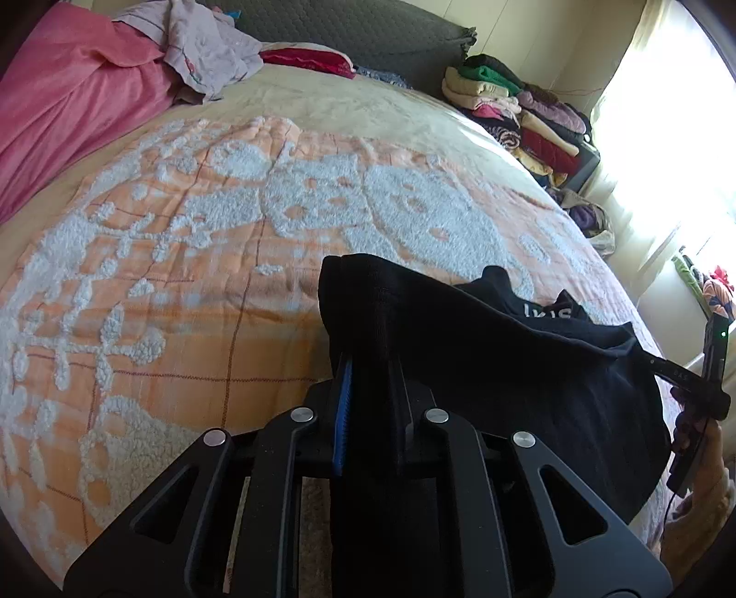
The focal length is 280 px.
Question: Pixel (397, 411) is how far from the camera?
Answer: 80mm

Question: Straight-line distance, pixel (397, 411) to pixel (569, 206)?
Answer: 1693mm

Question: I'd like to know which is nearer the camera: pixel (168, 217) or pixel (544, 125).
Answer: Pixel (168, 217)

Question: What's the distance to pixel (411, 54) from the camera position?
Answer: 1295mm

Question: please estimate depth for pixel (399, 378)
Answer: 97mm

